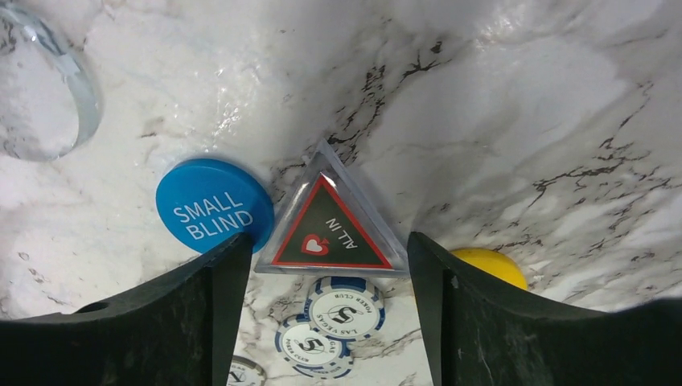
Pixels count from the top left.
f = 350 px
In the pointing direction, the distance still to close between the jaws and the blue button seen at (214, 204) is 0.8 centimeters.
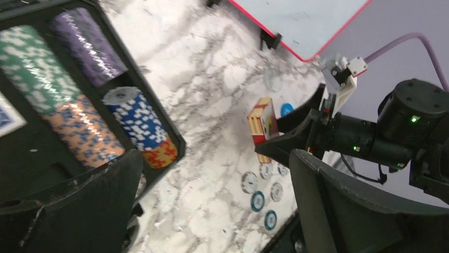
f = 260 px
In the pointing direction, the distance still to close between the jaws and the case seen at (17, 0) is 13.5 centimeters.
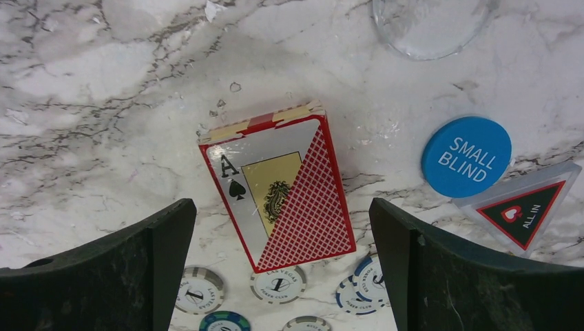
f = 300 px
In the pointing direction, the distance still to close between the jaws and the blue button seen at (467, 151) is 3.5 centimeters.
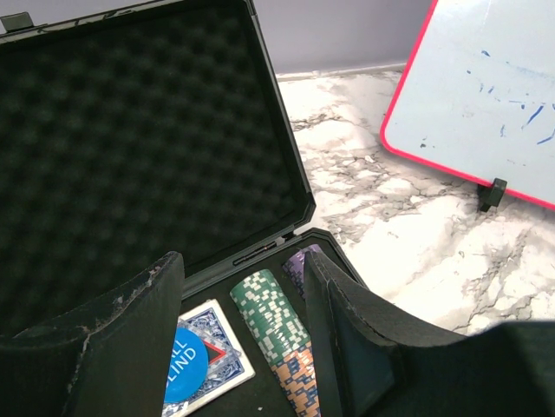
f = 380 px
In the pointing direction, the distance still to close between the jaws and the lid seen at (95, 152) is 14.0 centimeters.
